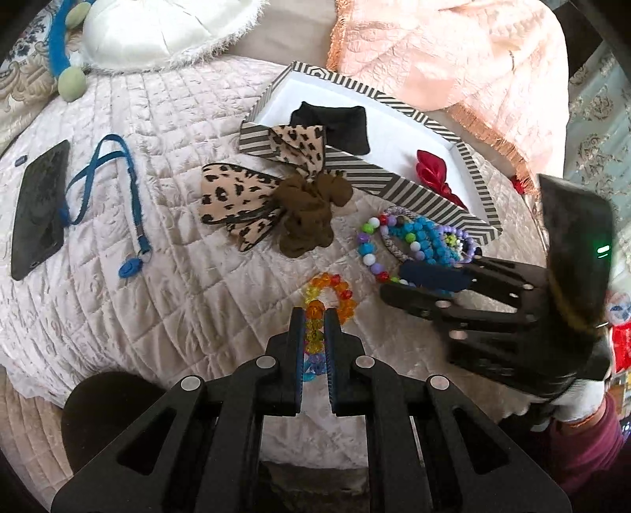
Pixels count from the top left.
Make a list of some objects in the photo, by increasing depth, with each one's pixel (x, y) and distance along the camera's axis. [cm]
colorful beaded bracelet: [314, 365]; 13.5 cm
leopard print bow: [240, 198]; 14.8 cm
brown scrunchie: [307, 224]; 15.1 cm
colorful beaded bracelet: [366, 249]; 19.0 cm
striped box: [373, 179]; 22.0 cm
red satin scrunchie: [431, 170]; 26.9 cm

